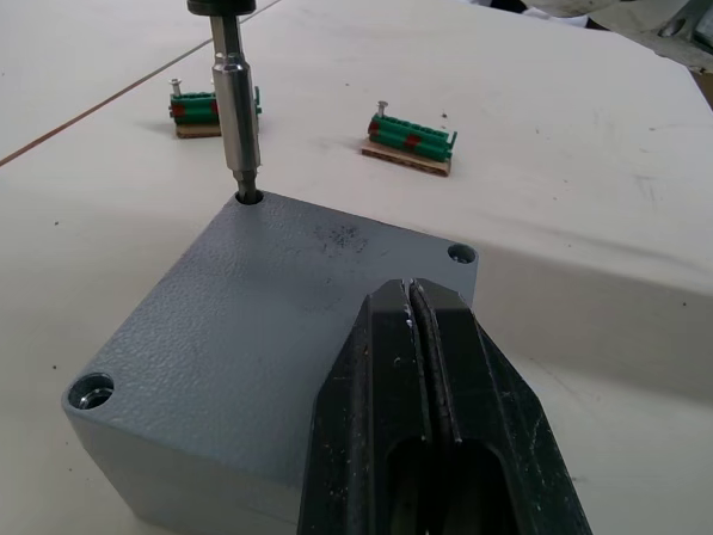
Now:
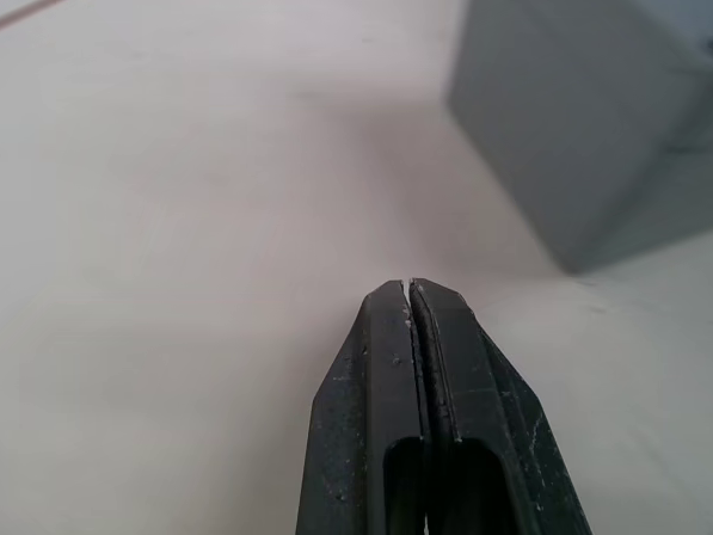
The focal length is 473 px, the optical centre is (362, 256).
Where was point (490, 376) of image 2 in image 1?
on the gripper
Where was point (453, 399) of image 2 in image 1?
on the gripper
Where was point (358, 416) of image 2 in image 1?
on the gripper
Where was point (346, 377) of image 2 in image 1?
on the gripper
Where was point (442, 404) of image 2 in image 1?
on the gripper
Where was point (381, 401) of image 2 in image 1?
on the gripper
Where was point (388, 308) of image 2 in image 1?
on the gripper
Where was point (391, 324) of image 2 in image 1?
on the gripper
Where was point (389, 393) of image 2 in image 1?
on the gripper
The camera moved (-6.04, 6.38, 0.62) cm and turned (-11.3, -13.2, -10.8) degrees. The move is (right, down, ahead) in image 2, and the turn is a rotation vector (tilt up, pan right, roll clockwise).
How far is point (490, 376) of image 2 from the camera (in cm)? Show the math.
In image 1: it moves with the camera, so can't triangulate
Depth by eye ≈ 6.5 cm
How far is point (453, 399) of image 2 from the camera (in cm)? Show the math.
In image 1: it moves with the camera, so can't triangulate
Depth by eye ≈ 6.1 cm
